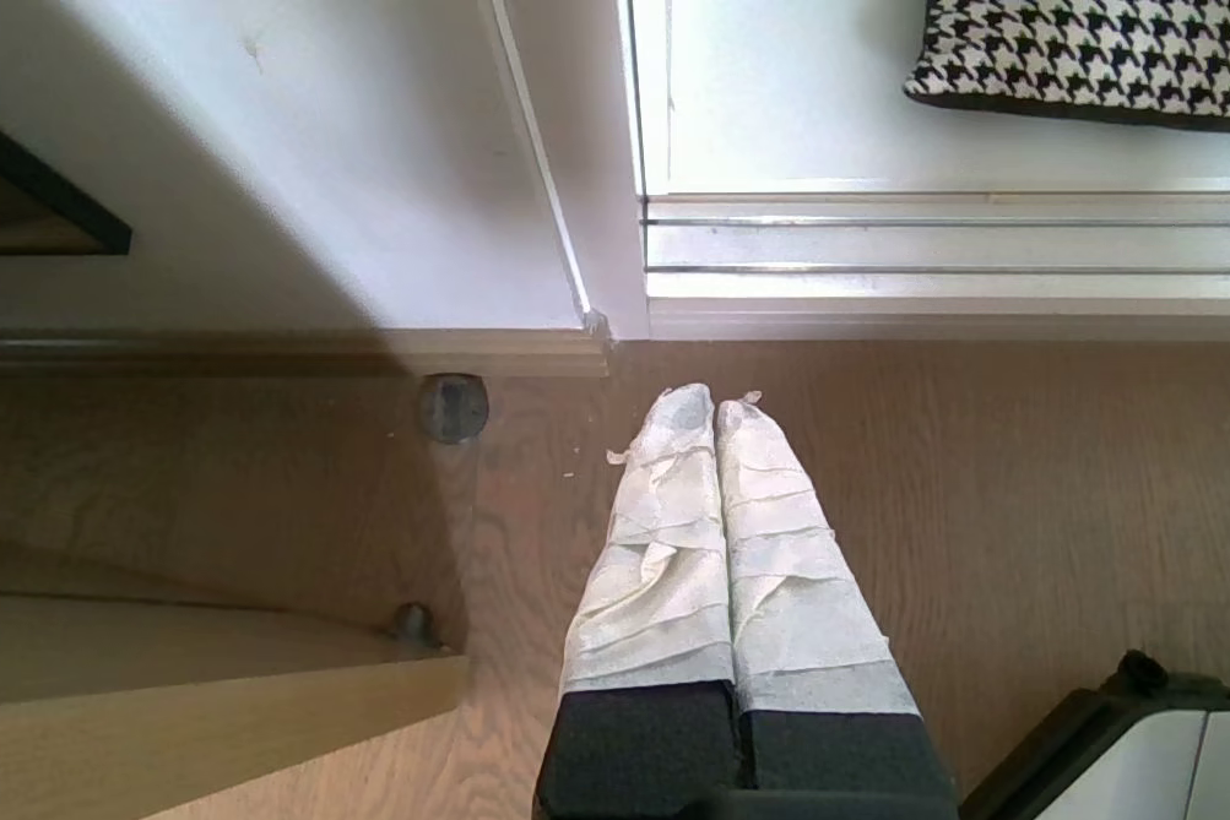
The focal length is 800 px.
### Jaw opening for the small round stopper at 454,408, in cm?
Approx. 6 centimetres.

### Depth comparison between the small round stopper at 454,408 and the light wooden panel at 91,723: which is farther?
The small round stopper.

